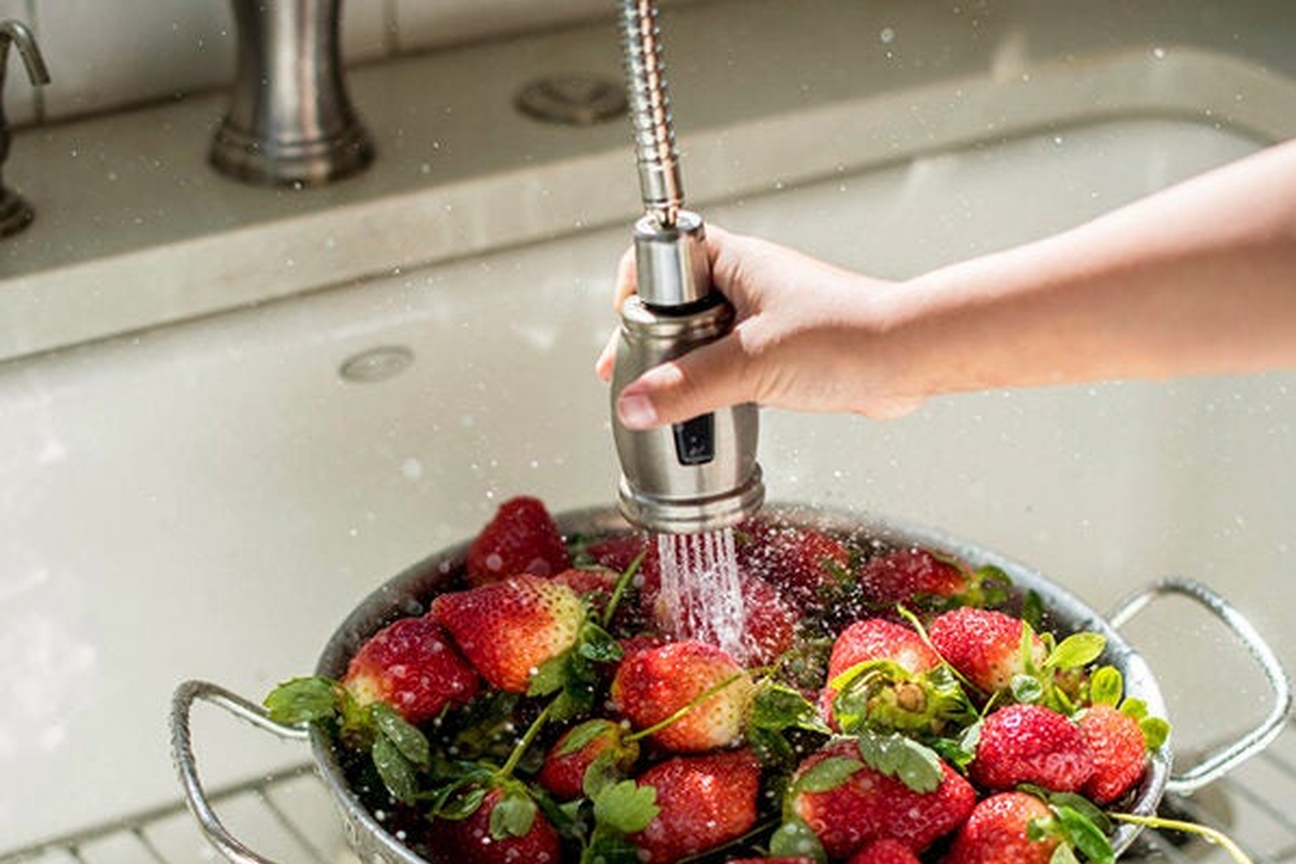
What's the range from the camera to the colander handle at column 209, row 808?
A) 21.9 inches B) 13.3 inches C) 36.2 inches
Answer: C
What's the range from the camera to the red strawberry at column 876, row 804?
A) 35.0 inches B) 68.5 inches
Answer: A
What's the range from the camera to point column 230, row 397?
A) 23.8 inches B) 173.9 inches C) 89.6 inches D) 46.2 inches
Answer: D
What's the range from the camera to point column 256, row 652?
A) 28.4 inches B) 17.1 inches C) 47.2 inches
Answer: C
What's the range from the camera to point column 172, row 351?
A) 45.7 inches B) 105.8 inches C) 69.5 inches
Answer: A
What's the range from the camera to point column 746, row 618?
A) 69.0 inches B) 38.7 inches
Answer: B
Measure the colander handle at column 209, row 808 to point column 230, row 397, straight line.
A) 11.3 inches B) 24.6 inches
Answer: A
